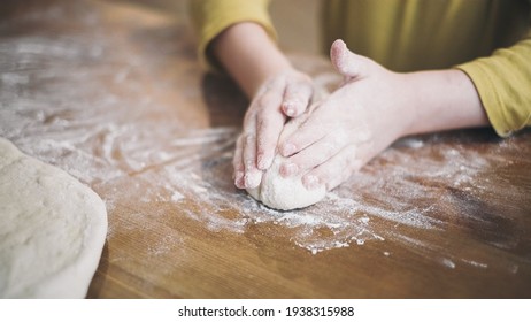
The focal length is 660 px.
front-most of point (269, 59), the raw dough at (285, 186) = the raw dough at (285, 186)
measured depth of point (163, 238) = 58.1 cm
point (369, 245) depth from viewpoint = 57.0 cm
